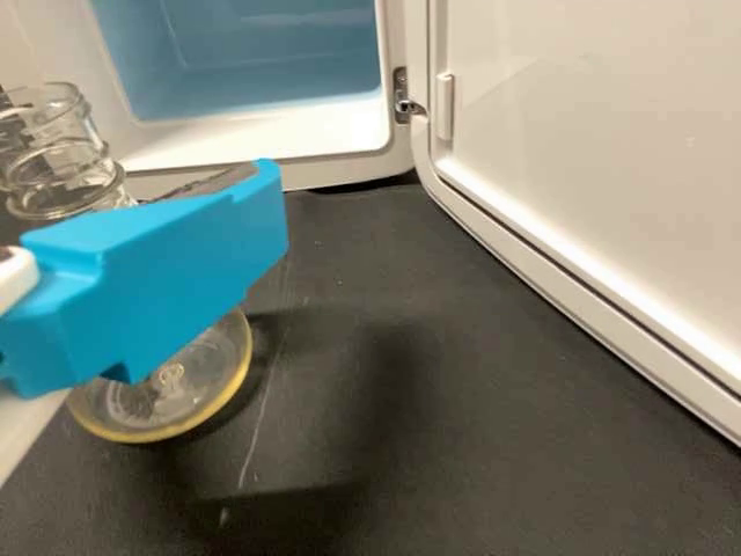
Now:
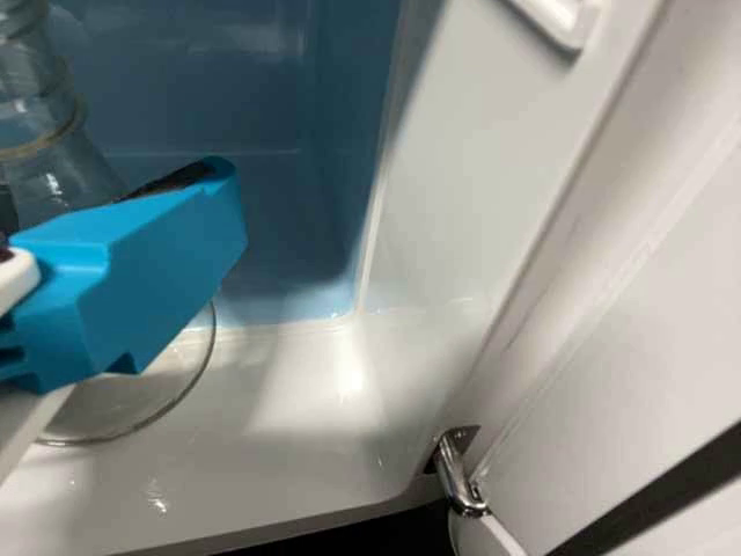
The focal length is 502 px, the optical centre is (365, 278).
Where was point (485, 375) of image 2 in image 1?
[392, 22]
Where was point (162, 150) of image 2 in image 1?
[289, 56]
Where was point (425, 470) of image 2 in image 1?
[397, 120]
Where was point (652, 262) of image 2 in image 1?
out of view
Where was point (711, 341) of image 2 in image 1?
out of view
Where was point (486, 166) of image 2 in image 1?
out of view
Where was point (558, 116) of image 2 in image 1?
out of view
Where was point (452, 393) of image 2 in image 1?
[383, 42]
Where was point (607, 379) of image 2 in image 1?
out of view
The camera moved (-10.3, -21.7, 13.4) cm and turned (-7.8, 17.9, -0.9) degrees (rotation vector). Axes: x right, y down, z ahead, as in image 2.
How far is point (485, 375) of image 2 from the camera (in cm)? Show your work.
Match in image 1: (392, 22)
Lens distortion: small
Corrected for the turn = (392, 22) rotated by (7.8, -17.9, 0.9) degrees = (232, -83)
Disparity in y = -83 - 375 = -458 px
Pixels from centre = -83 - 278 = -361 px
Depth = (focal length · move down - pixels from centre · move ahead) / disparity = (502 · (-21.7) - (-361) · 13.4) / (-458) = (-10893.4 - (-4837.4)) / (-458) = -6056 / (-458) = 13.2 cm
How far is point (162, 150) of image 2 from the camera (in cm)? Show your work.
Match in image 1: (289, 56)
Lens distortion: small
Corrected for the turn = (289, 56) rotated by (7.8, -17.9, 0.9) degrees = (105, -65)
Disparity in y = -65 - 150 = -215 px
Pixels from centre = -65 - 278 = -343 px
Depth = (focal length · move down - pixels from centre · move ahead) / disparity = (502 · (-21.7) - (-343) · 13.4) / (-215) = (-10893.4 - (-4596.2)) / (-215) = -6297.2 / (-215) = 29.3 cm
